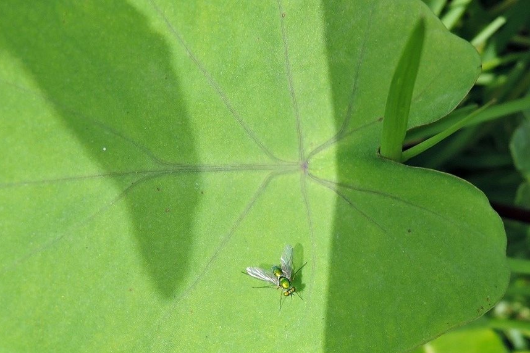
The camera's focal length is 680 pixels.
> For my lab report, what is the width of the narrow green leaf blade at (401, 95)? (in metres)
0.004m
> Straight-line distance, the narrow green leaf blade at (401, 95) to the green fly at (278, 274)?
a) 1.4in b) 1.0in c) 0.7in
a)
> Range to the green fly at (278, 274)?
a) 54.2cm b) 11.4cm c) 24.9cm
b)
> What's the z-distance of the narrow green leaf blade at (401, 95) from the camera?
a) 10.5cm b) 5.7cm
a)
